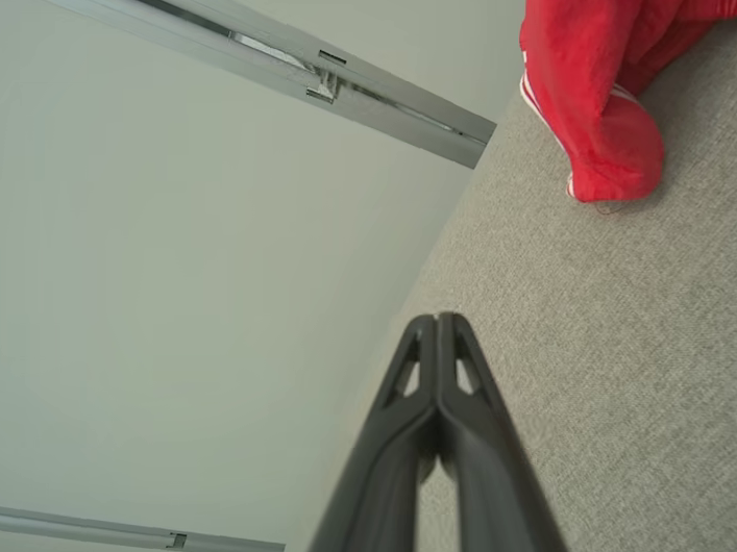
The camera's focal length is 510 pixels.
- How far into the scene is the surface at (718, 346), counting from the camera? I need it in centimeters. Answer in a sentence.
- The distance between the lens and the surface at (718, 346) is 14.0 cm.
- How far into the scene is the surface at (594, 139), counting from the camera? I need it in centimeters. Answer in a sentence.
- The distance between the lens and the surface at (594, 139) is 17.8 cm.
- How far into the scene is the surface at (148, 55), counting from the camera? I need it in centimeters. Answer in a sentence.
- The distance between the lens and the surface at (148, 55) is 50.9 cm.
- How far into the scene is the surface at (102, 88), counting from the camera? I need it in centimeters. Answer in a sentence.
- The distance between the lens and the surface at (102, 88) is 52.0 cm.
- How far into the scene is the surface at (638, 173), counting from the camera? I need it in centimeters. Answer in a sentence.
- The distance between the lens and the surface at (638, 173) is 17.9 cm.
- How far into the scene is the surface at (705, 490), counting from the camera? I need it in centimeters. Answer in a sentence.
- The distance between the lens and the surface at (705, 490) is 13.3 cm.
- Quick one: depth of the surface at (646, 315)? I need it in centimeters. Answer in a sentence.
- The distance between the lens and the surface at (646, 315) is 16.8 cm.
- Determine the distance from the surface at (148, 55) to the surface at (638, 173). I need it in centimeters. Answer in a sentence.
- The surface at (148, 55) and the surface at (638, 173) sit about 48.1 cm from each other.
